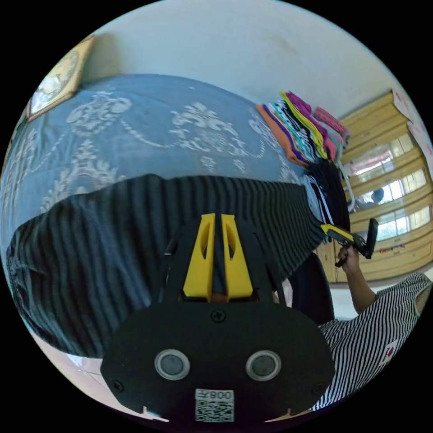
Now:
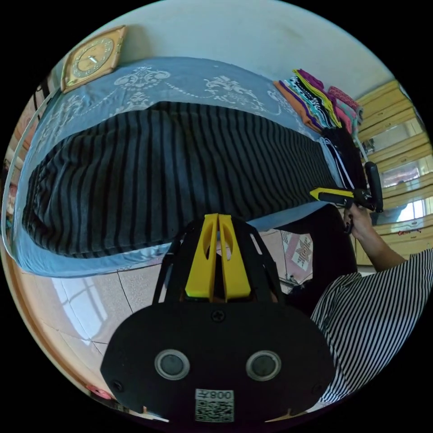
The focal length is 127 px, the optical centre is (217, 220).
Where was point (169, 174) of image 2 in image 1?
[131, 297]
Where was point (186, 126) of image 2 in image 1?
[141, 218]
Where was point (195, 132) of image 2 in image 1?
[152, 228]
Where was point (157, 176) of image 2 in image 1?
[119, 299]
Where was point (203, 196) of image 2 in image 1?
hidden
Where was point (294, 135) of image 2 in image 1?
[278, 189]
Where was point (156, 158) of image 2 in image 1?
[112, 278]
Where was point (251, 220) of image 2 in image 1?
hidden
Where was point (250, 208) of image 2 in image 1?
hidden
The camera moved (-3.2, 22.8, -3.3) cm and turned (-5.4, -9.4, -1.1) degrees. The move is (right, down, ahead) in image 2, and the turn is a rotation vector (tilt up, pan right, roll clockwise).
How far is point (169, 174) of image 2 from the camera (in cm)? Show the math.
Match in image 1: (131, 297)
Lens distortion: too large to triangulate
Depth by eye ≈ 25.8 cm
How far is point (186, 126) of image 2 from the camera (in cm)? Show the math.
Match in image 1: (141, 218)
Lens distortion: too large to triangulate
Depth by eye ≈ 28.7 cm
